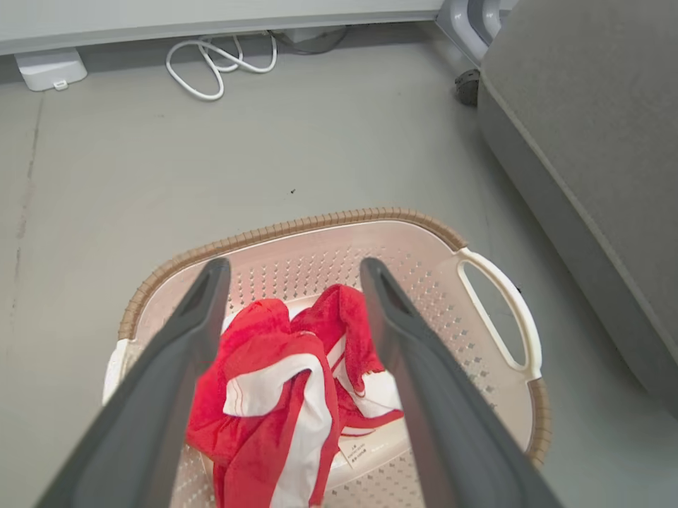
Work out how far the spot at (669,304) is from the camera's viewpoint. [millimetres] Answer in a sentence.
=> The depth of the spot at (669,304) is 345 mm.
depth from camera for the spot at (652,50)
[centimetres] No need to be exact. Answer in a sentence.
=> Seen from the camera, the spot at (652,50) lies at a depth of 32 cm.
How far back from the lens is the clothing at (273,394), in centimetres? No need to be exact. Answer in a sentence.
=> The z-distance from the camera to the clothing at (273,394) is 25 cm.
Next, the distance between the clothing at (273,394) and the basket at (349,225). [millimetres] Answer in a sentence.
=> The estimated distance from the basket at (349,225) to the clothing at (273,394) is 154 mm.
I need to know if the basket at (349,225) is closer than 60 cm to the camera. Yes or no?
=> Yes.
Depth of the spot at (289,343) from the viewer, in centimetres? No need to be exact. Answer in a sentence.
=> The z-distance from the camera to the spot at (289,343) is 27 cm.
